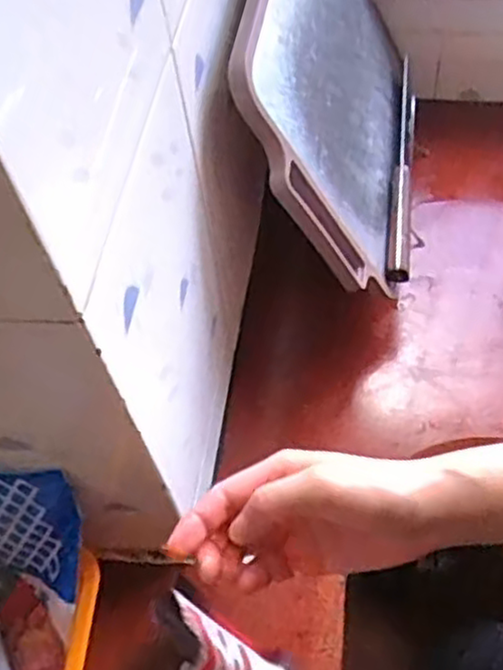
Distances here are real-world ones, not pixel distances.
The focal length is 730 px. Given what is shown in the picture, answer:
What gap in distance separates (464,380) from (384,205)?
0.184 meters

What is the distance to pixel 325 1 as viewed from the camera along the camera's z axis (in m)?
0.659

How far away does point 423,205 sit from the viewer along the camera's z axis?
2.629 feet

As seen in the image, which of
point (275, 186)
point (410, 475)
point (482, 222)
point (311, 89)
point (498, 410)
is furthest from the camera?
point (482, 222)

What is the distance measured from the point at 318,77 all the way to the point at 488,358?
31.3cm

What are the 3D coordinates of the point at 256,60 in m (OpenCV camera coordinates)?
(0.004, -0.199, 0.519)

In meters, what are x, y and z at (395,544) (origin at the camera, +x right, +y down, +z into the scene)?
(0.075, 0.109, 0.378)

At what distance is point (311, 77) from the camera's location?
598 millimetres

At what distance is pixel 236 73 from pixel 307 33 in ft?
0.463

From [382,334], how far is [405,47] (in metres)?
0.378

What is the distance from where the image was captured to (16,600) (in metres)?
0.558

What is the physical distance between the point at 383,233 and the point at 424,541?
1.200ft

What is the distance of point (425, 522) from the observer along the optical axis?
0.371 m

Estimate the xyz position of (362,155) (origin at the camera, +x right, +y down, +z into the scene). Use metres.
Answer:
(0.104, -0.169, 0.669)

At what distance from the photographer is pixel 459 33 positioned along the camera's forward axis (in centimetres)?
81.6

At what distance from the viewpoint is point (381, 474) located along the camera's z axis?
0.379 metres

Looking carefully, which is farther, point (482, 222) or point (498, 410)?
point (482, 222)

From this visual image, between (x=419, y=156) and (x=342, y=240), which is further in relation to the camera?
(x=419, y=156)

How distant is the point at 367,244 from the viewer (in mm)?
644

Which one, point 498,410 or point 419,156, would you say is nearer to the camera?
point 498,410

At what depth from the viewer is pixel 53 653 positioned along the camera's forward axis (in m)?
0.546

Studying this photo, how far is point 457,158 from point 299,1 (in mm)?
328

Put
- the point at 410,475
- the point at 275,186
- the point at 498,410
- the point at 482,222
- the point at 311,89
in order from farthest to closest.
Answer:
the point at 482,222 → the point at 498,410 → the point at 311,89 → the point at 275,186 → the point at 410,475
